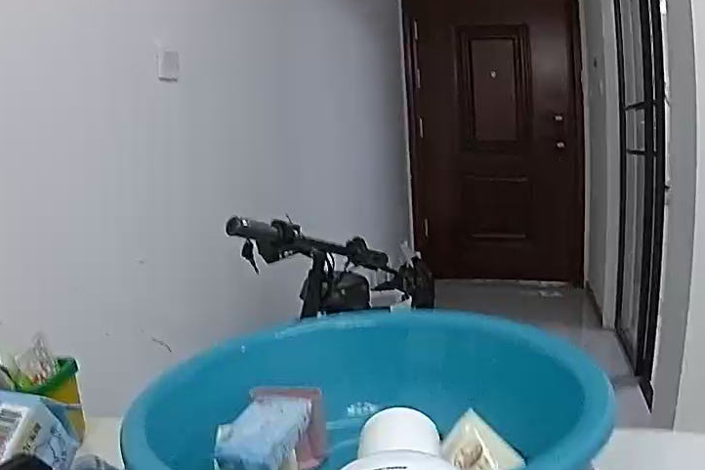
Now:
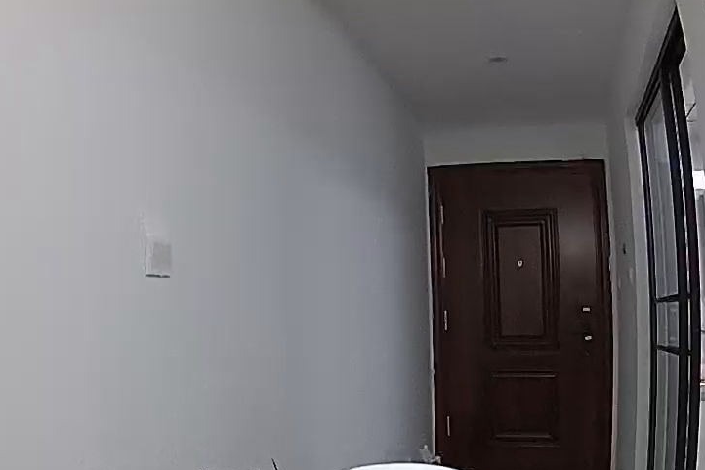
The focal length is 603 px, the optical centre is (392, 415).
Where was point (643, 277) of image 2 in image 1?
[613, 87]
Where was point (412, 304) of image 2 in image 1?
[389, 112]
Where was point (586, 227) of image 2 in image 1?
[558, 42]
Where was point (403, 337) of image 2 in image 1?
[381, 143]
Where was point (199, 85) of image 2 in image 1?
out of view
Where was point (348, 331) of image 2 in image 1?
[330, 134]
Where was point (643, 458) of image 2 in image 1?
[614, 256]
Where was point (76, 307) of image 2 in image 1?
[102, 110]
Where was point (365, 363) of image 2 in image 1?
[347, 164]
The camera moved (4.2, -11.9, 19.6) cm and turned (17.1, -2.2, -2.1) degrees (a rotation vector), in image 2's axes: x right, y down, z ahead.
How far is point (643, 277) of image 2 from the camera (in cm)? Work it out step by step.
Same point in image 1: (613, 87)
Lens distortion: too large to triangulate
Depth by eye ≈ 282.6 cm
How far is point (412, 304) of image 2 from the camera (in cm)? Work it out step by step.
Same point in image 1: (389, 112)
Lens distortion: too large to triangulate
Depth by eye ≈ 345.4 cm
